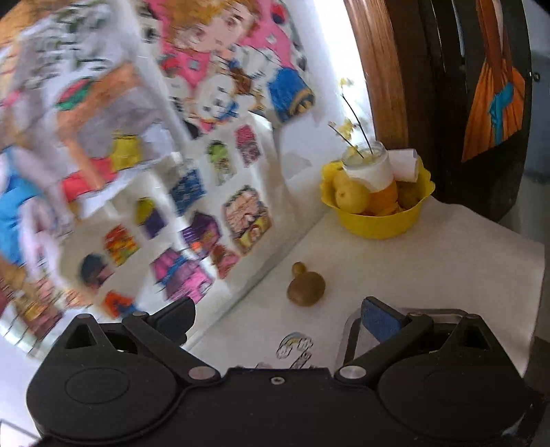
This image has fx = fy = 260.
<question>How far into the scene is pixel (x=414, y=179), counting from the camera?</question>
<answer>It's 0.441 m away.</answer>
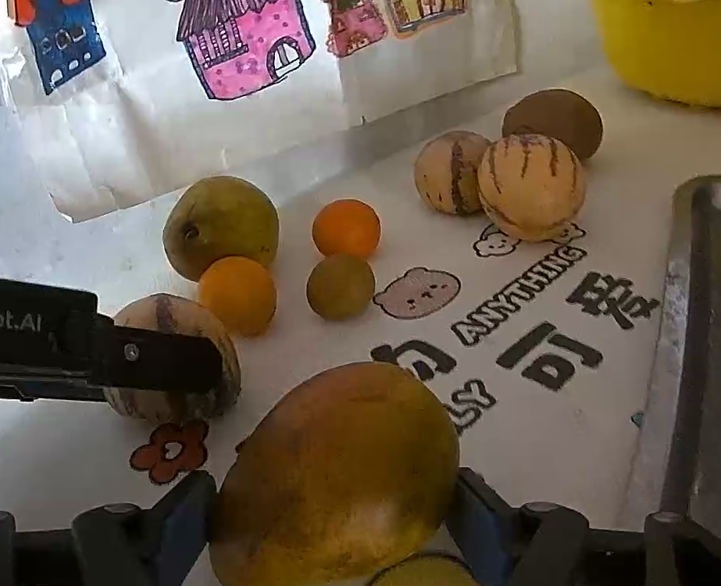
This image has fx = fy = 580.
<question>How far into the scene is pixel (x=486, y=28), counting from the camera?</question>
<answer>It's 0.417 m away.</answer>
